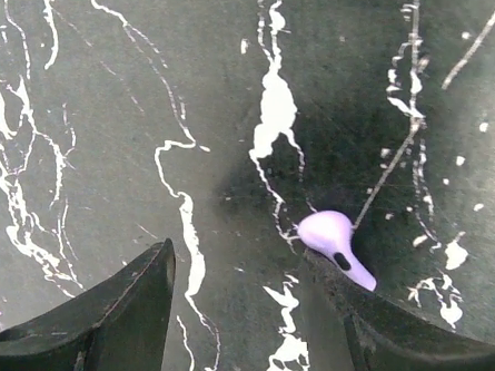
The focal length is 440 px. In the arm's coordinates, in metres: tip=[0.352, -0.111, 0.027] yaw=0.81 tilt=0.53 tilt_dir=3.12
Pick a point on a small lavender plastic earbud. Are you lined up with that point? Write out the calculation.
Small lavender plastic earbud: at (323, 231)
Going straight down, the gripper lands at: (245, 237)
Gap right in the image ≈ 0.029 m
Gap up in the image ≈ 0.016 m
Image right, in the arm's axes = (cos(yaw), sin(yaw)) = (cos(0.81), sin(0.81)) = (0.689, 0.724)
Image up, in the arm's axes = (-sin(yaw), cos(yaw)) = (-0.724, 0.689)
Move = gap right × image right + gap up × image up = 0.029 × (0.689, 0.724) + 0.016 × (-0.724, 0.689) = (0.008, 0.032) m
Goal = tip + move = (0.352, -0.111) + (0.008, 0.032) = (0.360, -0.079) m
Length of the move = √(0.008² + 0.032²) = 0.033 m
Lined up (within 0.02 m)? 0.033 ≥ 0.02, so no
